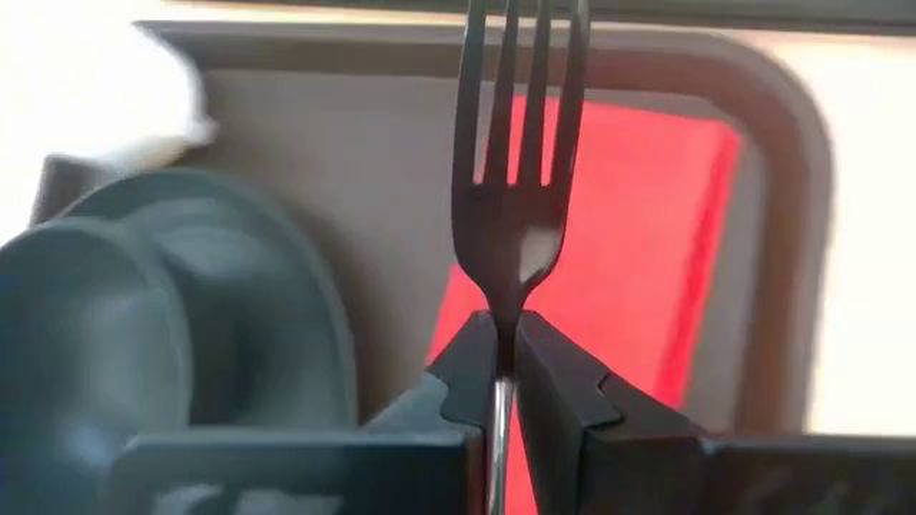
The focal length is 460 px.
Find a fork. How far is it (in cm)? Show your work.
Position in the image: (507, 215)
Edges: (456, 250), (557, 258)
Size in the image = sqrt((557 - 456)^2 + (258 - 250)^2) = 101 px
Actual size ≈ 2.2 cm
Depth = focal length * actual size / size in the image = 460 * 2.2 / 101 = 10.0 cm
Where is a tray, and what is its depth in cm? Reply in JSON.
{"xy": [332, 95], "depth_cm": 28.4}
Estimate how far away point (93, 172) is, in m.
0.293
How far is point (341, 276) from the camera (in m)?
0.269
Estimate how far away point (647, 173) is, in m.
0.226
